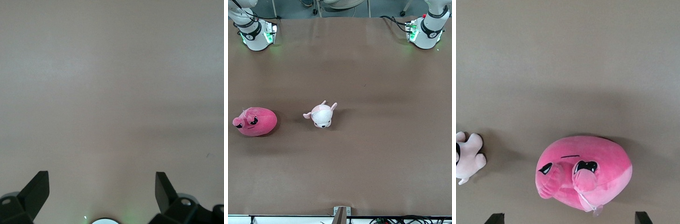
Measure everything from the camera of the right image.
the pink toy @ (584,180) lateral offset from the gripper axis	12 mm right
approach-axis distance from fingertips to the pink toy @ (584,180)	151 mm
